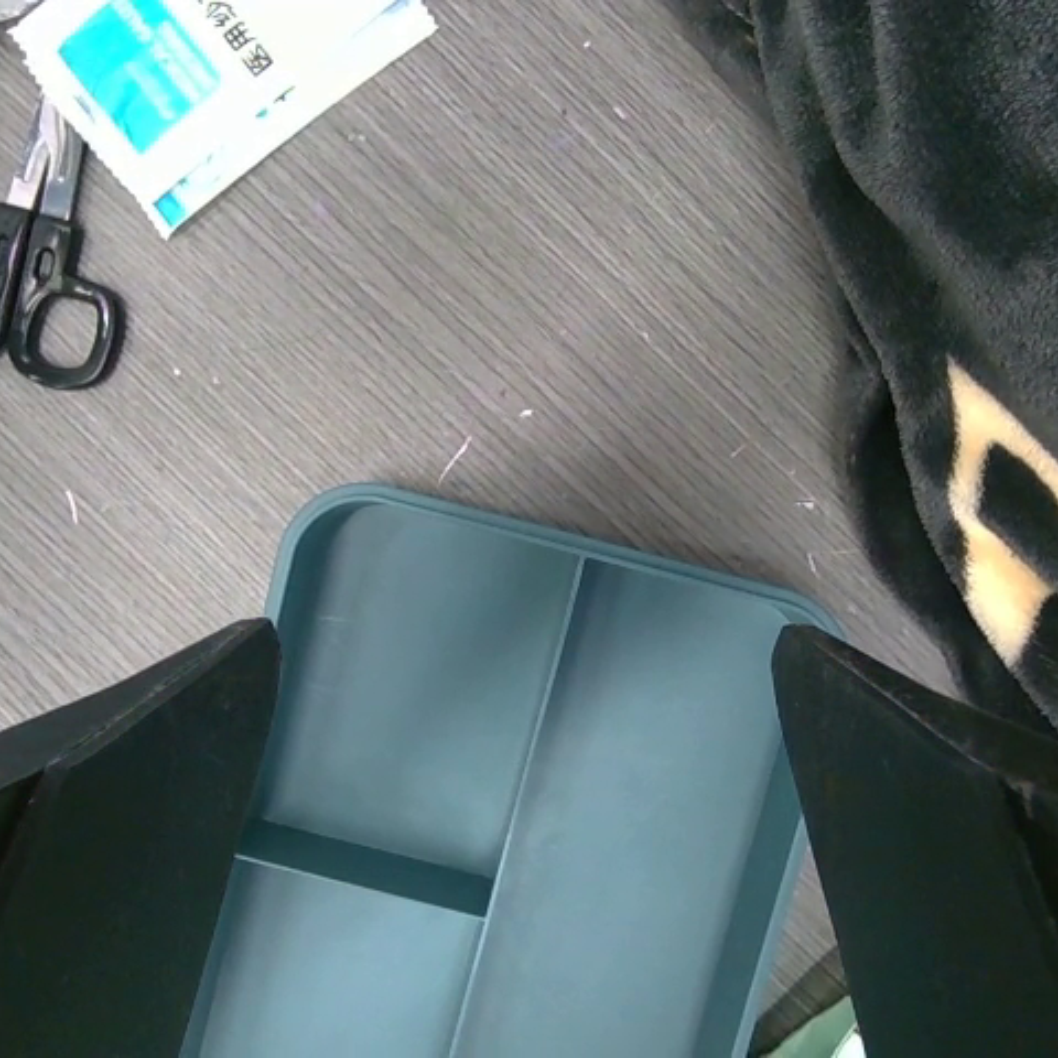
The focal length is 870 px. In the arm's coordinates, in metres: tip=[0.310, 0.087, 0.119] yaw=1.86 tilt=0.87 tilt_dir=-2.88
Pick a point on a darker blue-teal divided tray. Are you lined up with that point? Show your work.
Darker blue-teal divided tray: pixel (525, 843)
Spot straight below the gripper: (515, 598)
Gap right in the image ≈ 0.003 m
Gap up in the image ≈ -0.074 m
Image right, in the arm's axes = (cos(yaw), sin(yaw)) = (cos(1.86), sin(1.86)) = (-0.285, 0.958)
Image up, in the arm's axes = (-sin(yaw), cos(yaw)) = (-0.958, -0.285)
Move = gap right * image right + gap up * image up = 0.003 * (-0.285, 0.958) + (-0.074) * (-0.958, -0.285) = (0.070, 0.024) m
Goal = tip + move = (0.310, 0.087) + (0.070, 0.024) = (0.380, 0.111) m
Distance to move = sqrt(0.070^2 + 0.024^2) = 0.074 m
Lined up (within 0.02 m)? 0.074 >= 0.02, so no
